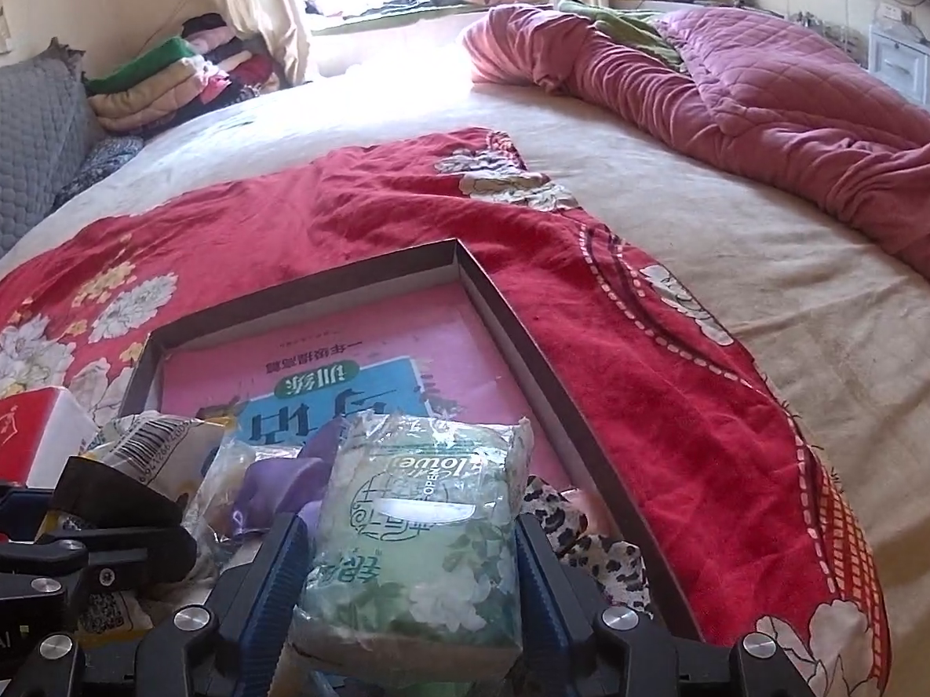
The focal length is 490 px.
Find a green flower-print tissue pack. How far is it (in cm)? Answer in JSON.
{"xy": [410, 593], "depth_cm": 9.3}
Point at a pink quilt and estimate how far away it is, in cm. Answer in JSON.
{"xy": [771, 104], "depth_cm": 37.6}
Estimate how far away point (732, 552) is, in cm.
16.0
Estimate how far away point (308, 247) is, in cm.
40.7
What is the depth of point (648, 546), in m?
0.147
